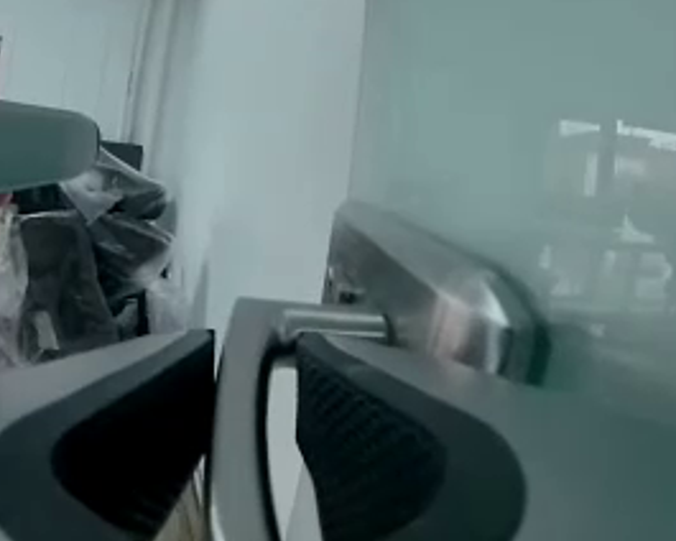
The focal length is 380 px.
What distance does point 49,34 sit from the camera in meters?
2.22

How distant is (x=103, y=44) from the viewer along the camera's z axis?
2.45 m

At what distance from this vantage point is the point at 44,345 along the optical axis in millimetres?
1332

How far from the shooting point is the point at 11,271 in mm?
1095

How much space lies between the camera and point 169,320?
1.62 metres

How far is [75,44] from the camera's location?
92.47 inches

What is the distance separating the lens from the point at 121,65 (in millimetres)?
2572

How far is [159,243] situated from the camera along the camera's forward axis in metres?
1.31
